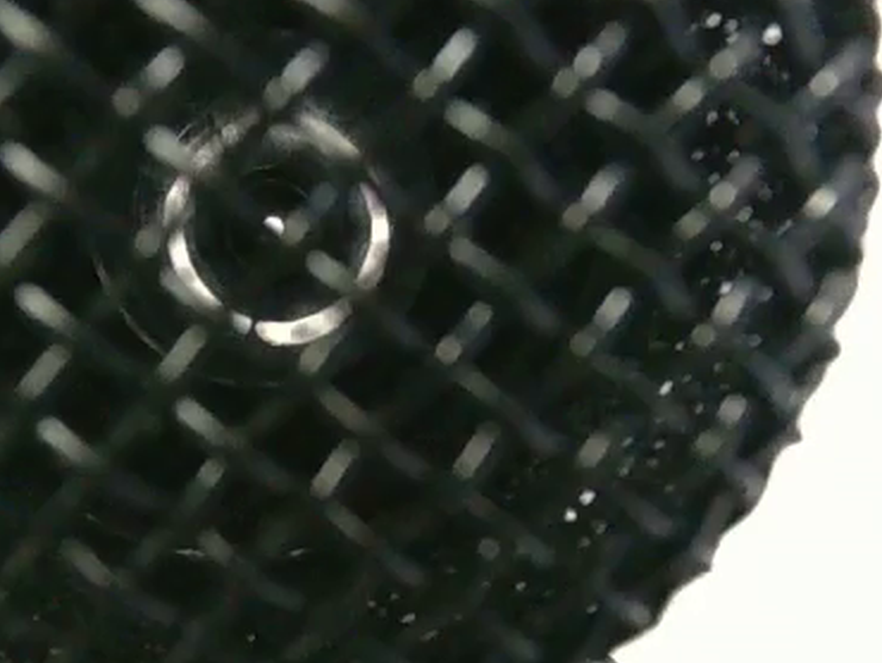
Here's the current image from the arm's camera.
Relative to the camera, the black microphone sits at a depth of 0.06 m.
